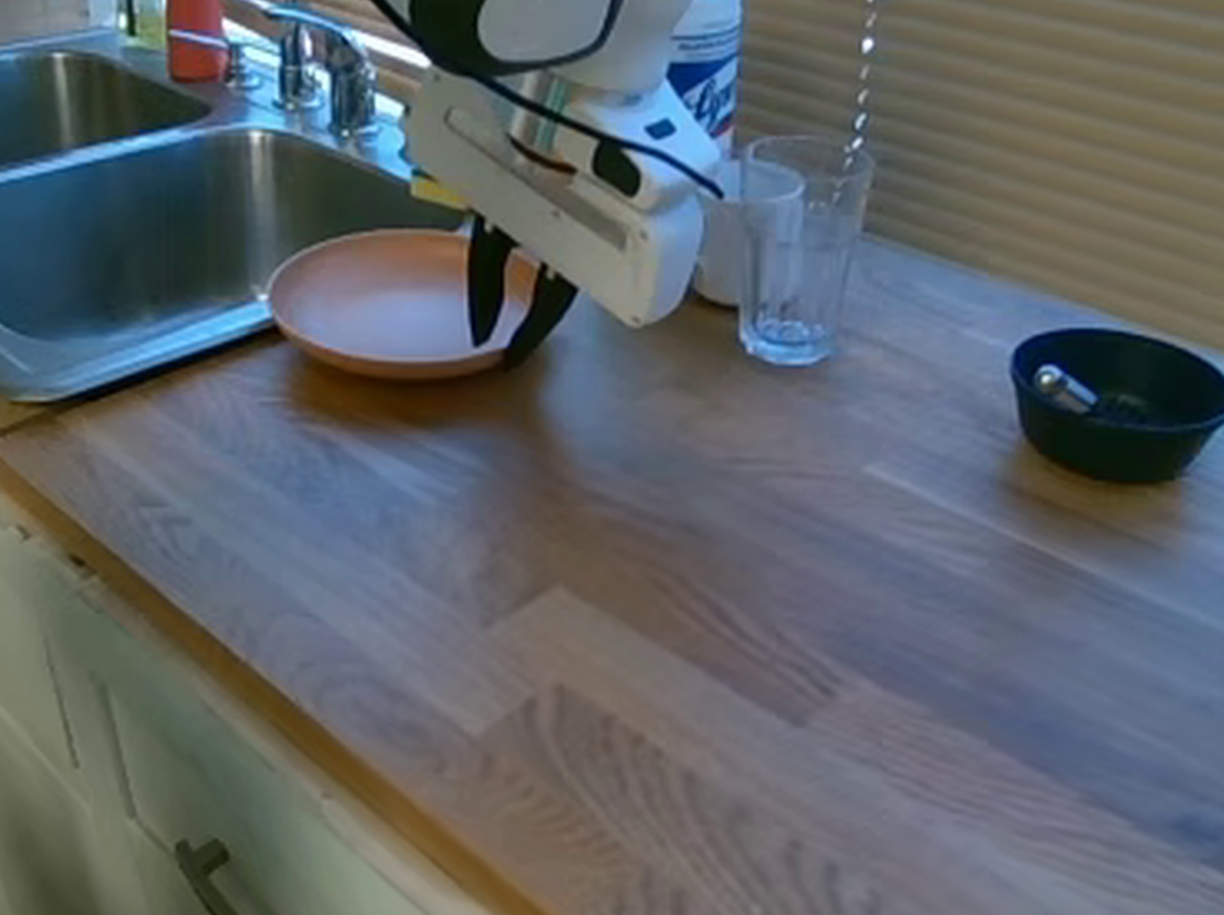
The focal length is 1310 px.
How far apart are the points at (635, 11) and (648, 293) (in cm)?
14.8
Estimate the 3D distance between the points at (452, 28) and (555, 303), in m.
0.225
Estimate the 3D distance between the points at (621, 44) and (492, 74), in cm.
8.3
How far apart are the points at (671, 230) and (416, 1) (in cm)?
18.8
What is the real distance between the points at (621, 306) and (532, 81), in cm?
13.3
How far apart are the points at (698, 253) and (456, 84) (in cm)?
17.0
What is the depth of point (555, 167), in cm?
70.7
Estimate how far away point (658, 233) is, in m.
0.683
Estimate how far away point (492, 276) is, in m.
0.800
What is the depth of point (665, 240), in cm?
68.6
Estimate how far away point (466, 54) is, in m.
0.585
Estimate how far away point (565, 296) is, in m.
0.771
